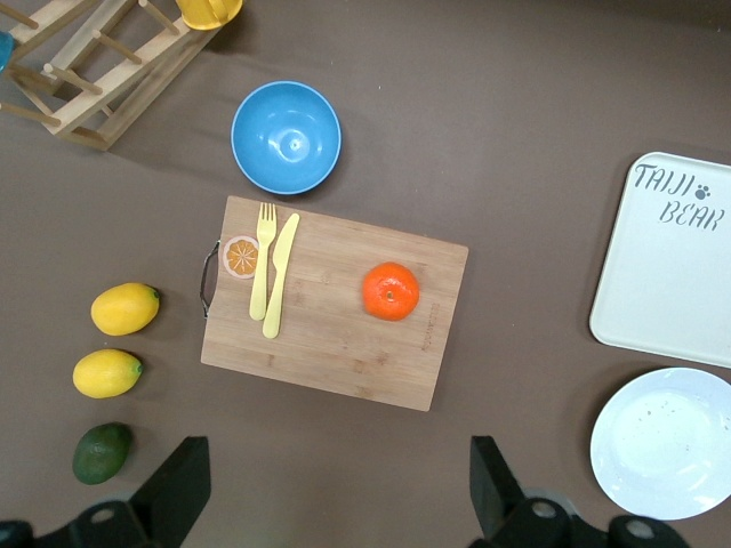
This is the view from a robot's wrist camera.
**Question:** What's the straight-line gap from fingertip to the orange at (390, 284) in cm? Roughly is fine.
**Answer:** 39

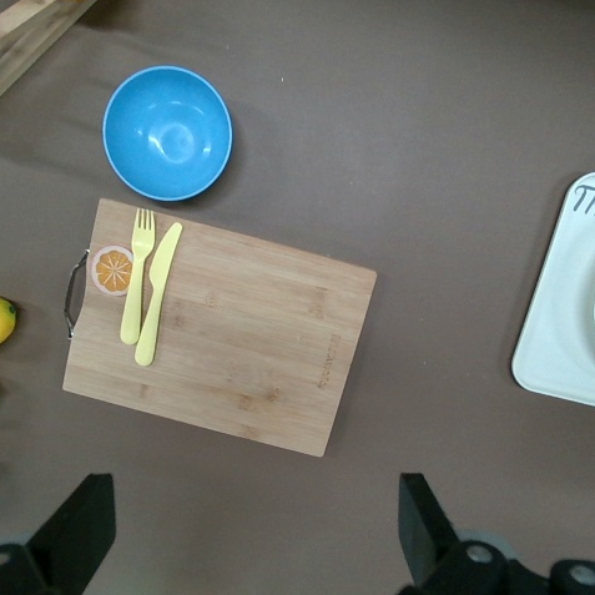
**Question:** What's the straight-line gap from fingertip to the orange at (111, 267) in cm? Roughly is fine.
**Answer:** 45

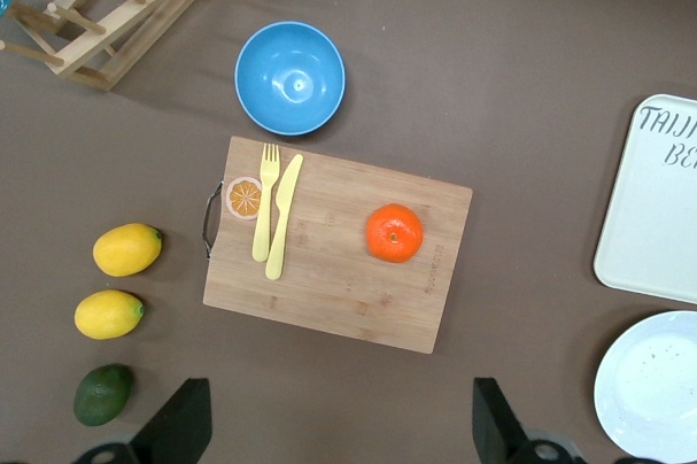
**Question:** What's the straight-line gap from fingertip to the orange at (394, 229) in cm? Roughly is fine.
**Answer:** 39

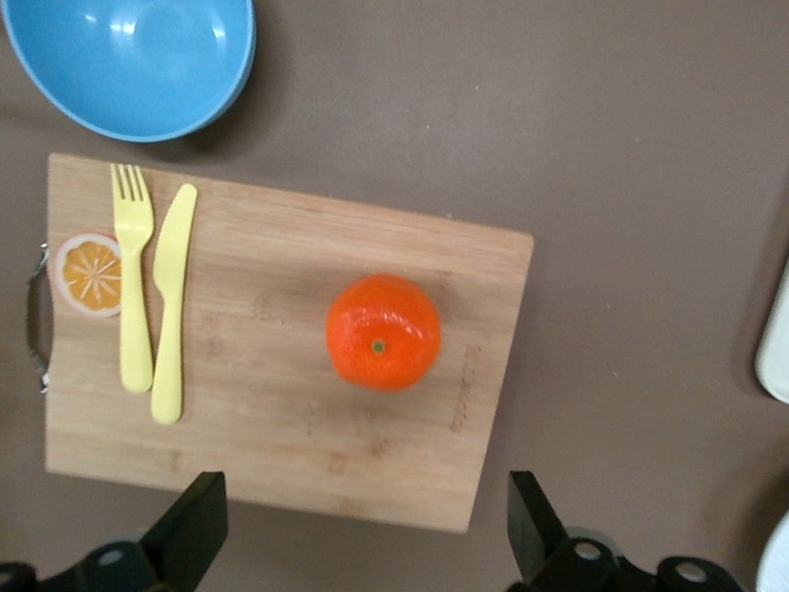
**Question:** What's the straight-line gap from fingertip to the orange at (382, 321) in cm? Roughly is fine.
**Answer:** 13

